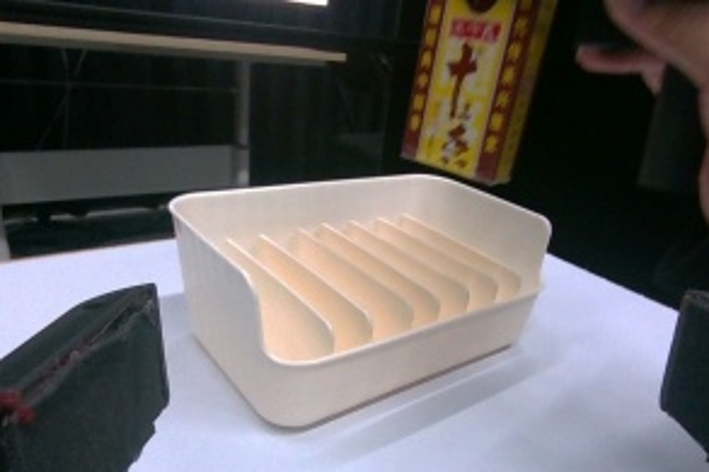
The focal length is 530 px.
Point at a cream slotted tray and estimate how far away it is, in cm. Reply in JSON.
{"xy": [364, 281], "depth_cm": 32.4}
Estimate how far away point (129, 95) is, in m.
1.823
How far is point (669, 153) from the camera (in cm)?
22.3
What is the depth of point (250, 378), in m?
0.279
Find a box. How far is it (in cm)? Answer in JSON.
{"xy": [485, 35], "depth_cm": 25.3}
